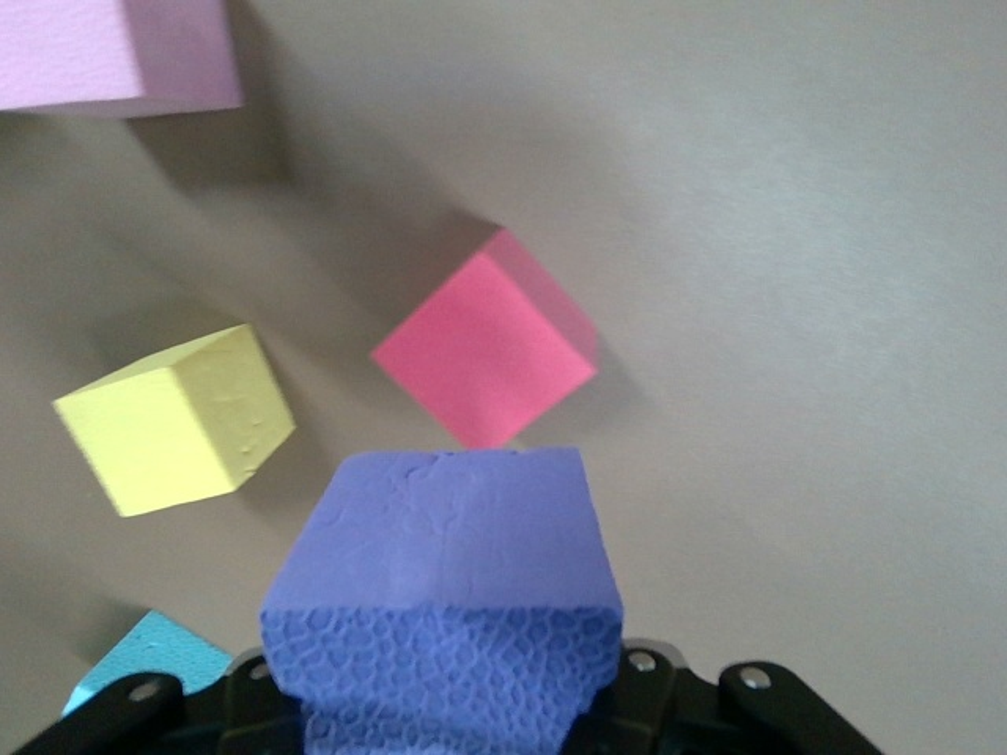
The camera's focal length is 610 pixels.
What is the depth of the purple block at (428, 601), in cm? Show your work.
Physical size ≈ 5.9 cm
Edges: (265, 601), (619, 601)
Size in the image = 619 − 265 = 354 px
Distance from the camera = focal length × physical size / size in the image = 610 × 5.9 / 354 = 10.2 cm
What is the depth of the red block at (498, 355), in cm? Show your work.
Physical size ≈ 5.8 cm
Edges: (437, 291), (549, 408)
Size in the image = √((549 − 437)² + (408 − 291)²) = 162 px
Distance from the camera = focal length × physical size / size in the image = 610 × 5.8 / 162 = 21.8 cm
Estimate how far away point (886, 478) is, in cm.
27.8
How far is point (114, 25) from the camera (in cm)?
19.4
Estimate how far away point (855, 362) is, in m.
0.262
